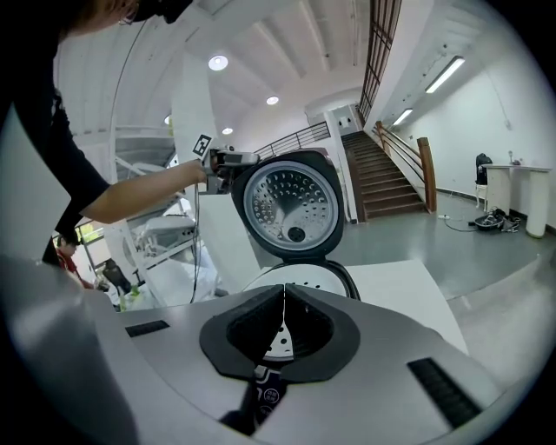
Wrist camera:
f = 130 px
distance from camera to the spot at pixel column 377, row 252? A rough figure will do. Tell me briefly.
4 ft, roughly.

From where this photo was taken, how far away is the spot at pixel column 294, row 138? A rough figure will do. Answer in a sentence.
The depth is 20 ft.

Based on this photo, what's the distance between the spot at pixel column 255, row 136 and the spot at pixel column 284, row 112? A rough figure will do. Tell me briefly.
approx 7 ft

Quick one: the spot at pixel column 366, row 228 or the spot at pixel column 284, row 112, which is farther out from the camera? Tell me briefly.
Farther: the spot at pixel column 284, row 112

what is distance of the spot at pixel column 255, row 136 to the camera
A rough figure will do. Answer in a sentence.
The spot at pixel column 255, row 136 sits about 21 ft away.

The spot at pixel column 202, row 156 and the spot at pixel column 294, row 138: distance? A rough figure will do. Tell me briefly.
Roughly 24 ft.

